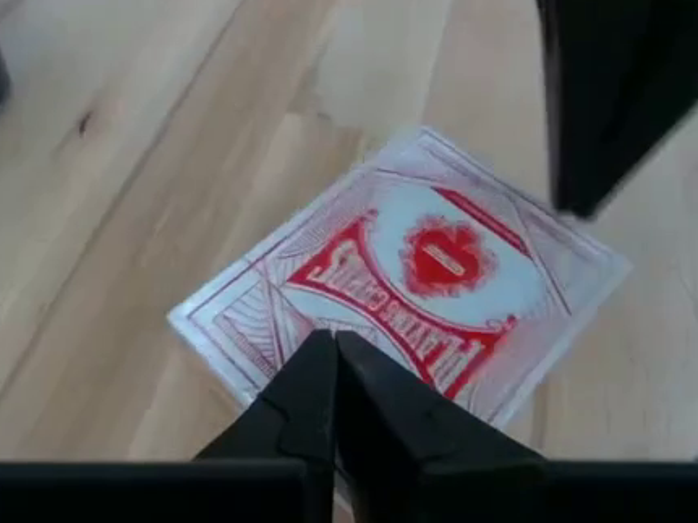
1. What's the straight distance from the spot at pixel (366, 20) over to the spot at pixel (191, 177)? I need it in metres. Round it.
0.09 m.
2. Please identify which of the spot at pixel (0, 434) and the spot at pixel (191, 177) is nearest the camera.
The spot at pixel (0, 434).
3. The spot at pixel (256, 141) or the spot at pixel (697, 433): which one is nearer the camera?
The spot at pixel (697, 433).
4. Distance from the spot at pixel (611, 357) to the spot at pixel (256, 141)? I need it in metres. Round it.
0.11 m.
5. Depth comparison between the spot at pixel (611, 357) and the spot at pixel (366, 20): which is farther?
The spot at pixel (366, 20).
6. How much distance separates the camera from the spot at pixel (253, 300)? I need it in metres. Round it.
0.12 m.
